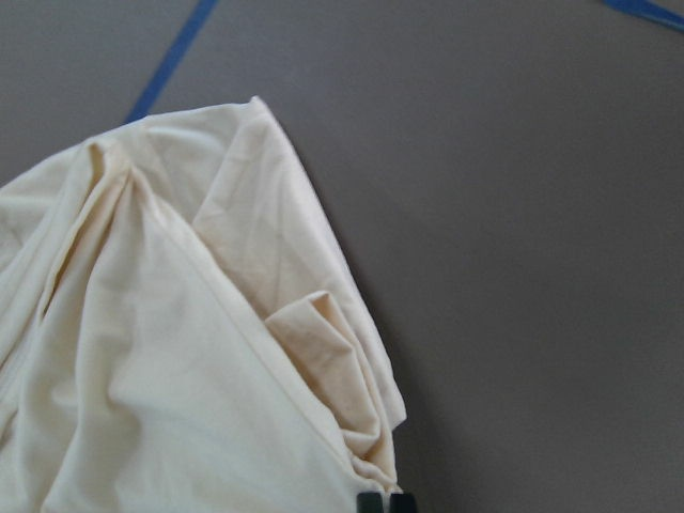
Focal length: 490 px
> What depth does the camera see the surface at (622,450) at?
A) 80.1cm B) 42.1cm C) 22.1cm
C
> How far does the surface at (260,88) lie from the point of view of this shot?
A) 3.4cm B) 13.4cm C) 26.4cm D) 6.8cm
C
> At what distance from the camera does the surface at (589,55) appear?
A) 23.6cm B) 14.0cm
A
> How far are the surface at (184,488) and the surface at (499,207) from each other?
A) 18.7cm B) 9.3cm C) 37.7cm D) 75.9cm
A
